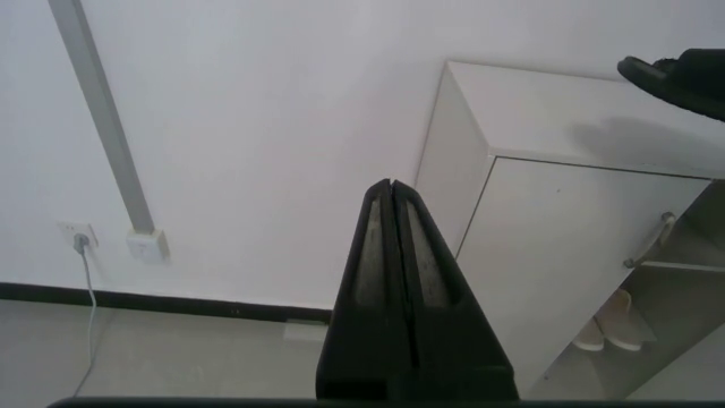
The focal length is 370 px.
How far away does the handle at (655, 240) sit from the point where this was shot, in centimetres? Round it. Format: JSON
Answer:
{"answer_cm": 42}
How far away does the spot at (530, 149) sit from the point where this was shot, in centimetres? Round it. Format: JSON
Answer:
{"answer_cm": 35}
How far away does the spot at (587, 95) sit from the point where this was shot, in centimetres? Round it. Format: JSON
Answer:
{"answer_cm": 50}
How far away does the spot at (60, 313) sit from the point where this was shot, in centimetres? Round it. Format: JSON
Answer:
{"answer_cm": 97}
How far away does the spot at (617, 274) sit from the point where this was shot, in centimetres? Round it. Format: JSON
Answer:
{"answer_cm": 48}
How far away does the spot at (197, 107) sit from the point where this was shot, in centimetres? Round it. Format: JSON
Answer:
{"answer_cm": 62}
